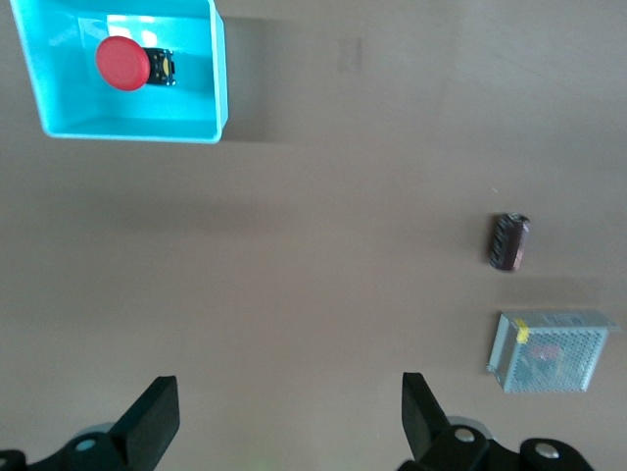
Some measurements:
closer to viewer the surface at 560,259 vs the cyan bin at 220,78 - The cyan bin at 220,78
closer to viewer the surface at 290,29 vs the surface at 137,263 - The surface at 290,29
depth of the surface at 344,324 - 47.8 cm
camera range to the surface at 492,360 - 50.6 cm
